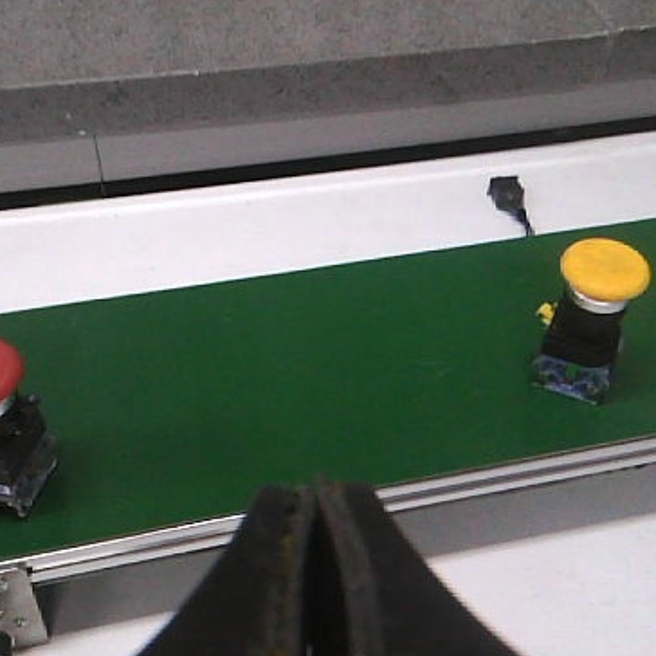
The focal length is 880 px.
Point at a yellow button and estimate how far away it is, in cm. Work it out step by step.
Position in the image: (604, 271)
Opposite edges: (561, 270), (649, 270)
Apparent size = 649 − 561 = 88 px
Actual size ≈ 3.8 cm
Depth = focal length × actual size ÷ apparent size = 880 × 3.8 ÷ 88 = 38.0 cm
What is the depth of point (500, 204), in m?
0.64
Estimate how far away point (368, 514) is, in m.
0.10
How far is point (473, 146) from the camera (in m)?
0.69
